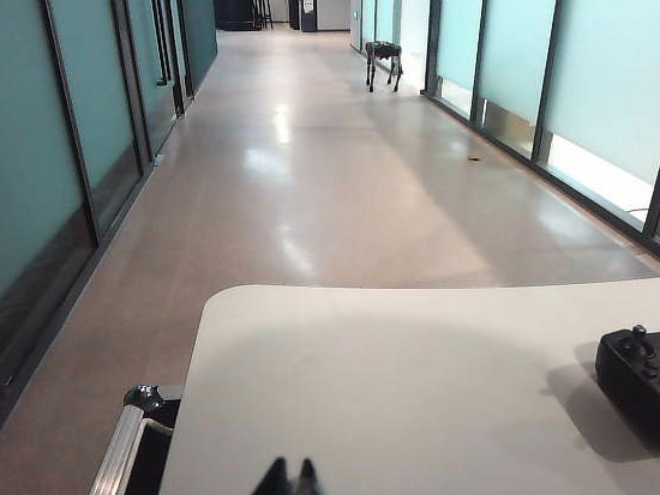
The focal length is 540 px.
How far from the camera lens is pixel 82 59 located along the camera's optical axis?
2339 millimetres

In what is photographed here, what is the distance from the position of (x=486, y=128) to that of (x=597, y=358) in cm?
405.1

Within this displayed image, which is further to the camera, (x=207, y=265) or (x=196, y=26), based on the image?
(x=196, y=26)

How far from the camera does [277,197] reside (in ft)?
10.147

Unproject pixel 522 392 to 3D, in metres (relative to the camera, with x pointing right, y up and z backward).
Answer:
(0.167, -0.126, -0.468)

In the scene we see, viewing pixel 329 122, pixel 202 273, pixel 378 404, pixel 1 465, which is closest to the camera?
pixel 378 404

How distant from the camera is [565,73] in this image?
3.070 metres

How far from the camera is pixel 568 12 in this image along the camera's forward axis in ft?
9.871

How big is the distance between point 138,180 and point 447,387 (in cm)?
304.1

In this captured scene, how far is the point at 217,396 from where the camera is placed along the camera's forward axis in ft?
1.515

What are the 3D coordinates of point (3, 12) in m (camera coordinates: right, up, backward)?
(-0.953, 0.686, -1.631)

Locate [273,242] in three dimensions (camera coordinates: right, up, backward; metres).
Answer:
(-0.265, 0.022, -2.538)

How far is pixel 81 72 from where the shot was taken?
91.07 inches

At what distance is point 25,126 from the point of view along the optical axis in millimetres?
1751

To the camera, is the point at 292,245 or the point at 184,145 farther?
the point at 184,145

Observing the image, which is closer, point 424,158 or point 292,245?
point 292,245

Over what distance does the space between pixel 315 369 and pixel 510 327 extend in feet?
0.697

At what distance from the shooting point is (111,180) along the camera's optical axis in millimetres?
2668

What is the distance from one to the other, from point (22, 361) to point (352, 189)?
1986 millimetres

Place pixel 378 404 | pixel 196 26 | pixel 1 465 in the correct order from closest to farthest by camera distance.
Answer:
1. pixel 378 404
2. pixel 1 465
3. pixel 196 26

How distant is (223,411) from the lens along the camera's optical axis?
1.454 feet

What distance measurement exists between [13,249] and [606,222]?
2539mm

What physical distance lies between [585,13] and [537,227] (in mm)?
1175
